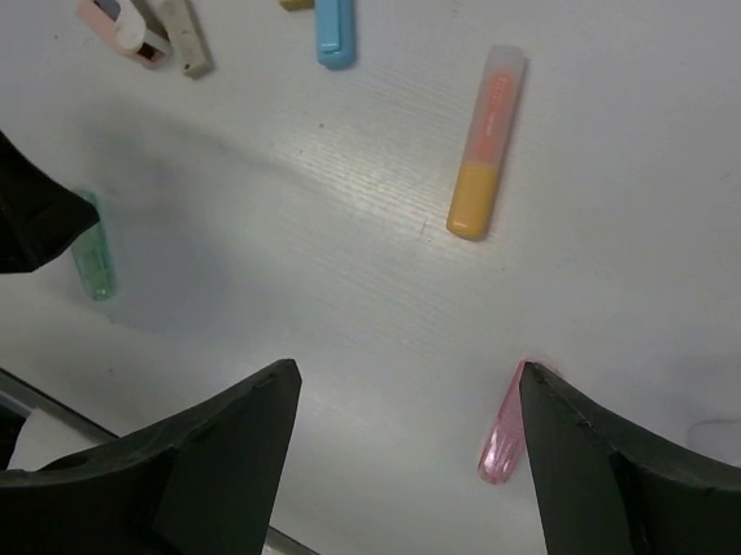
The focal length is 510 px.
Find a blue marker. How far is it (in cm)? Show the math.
Location: (330, 48)
Opposite edges: (317, 35), (354, 35)
Span in pixels = 354 - 317 = 37 px
Actual span ≈ 2.4 cm
Distance from the camera = focal length · actual span / span in pixels = 510 · 2.4 / 37 = 33.1 cm
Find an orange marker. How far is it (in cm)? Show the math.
Location: (476, 184)
Opposite edges: (464, 238), (511, 46)
Span in pixels = √((511 - 464)² + (238 - 46)²) = 198 px
Actual span ≈ 12.3 cm
Distance from the camera = focal length · actual span / span in pixels = 510 · 12.3 / 198 = 31.7 cm
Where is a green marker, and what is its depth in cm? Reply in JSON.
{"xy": [91, 252], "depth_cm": 37.9}
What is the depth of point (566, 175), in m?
0.314
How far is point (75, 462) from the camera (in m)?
0.077
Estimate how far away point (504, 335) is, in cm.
32.7
